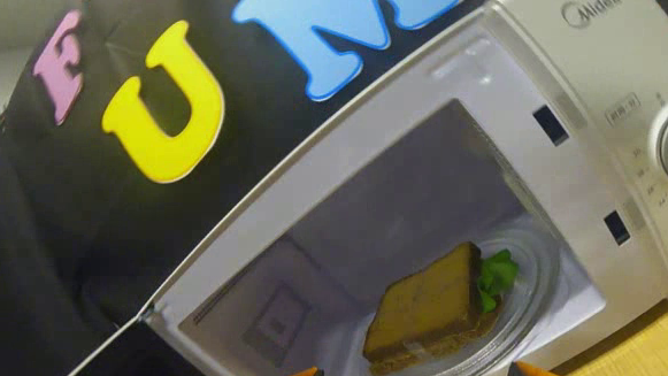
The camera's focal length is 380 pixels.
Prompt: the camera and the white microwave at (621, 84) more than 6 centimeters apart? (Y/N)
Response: Y

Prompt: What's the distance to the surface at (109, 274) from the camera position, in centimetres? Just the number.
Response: 83.4

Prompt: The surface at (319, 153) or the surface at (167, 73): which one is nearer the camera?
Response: surface at (319, 153)

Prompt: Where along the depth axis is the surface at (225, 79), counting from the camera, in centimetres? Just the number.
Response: 66.2

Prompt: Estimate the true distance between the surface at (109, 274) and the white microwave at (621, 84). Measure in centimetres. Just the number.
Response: 104.8

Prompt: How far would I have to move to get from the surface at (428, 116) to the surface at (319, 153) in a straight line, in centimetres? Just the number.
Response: 6.1

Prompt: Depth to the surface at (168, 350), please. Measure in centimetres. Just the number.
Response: 24.4

